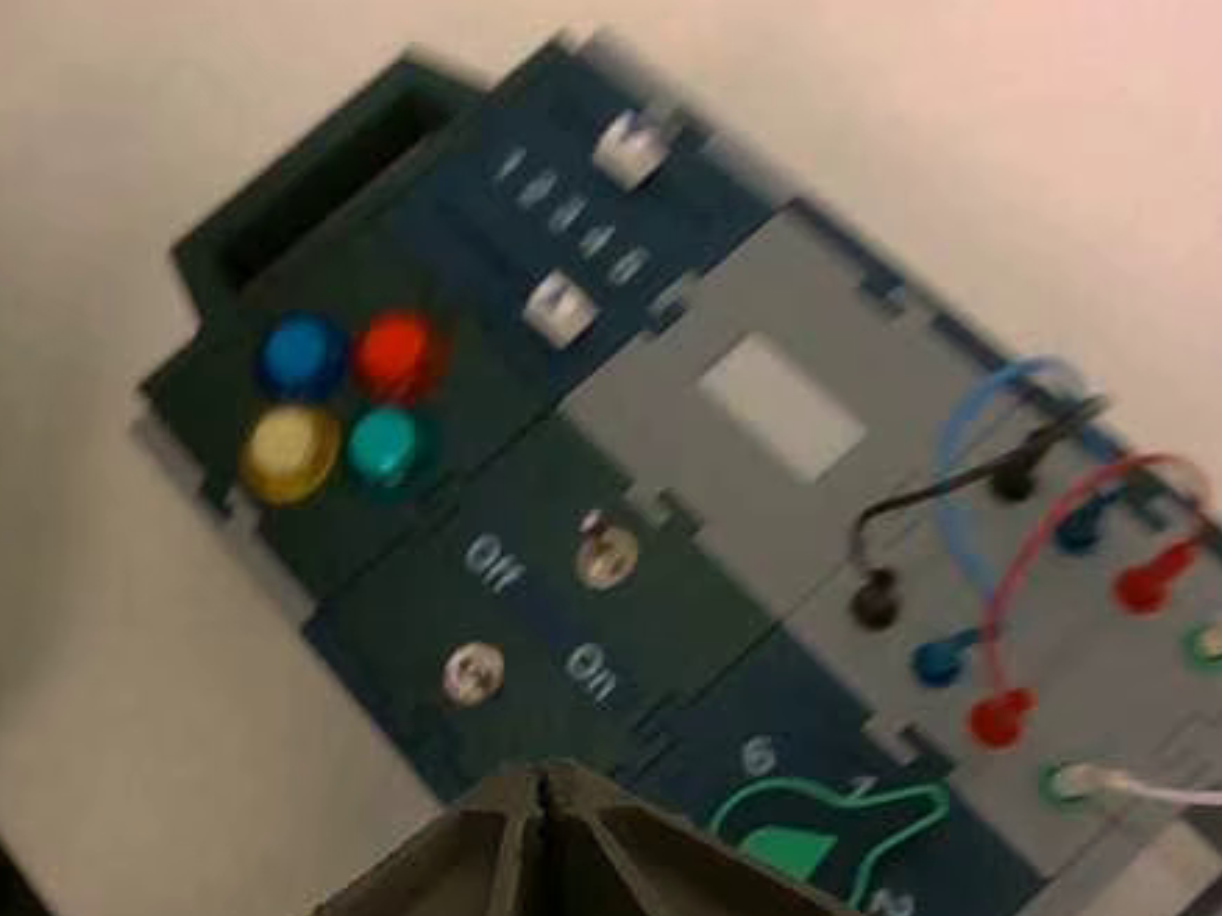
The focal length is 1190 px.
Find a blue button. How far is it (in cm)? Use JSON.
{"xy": [304, 346], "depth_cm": 39.4}
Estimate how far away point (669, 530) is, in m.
0.363
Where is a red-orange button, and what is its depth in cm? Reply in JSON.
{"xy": [396, 354], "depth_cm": 38.6}
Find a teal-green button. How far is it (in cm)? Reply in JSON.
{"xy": [388, 438], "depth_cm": 37.7}
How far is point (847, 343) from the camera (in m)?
0.371
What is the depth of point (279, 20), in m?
0.554
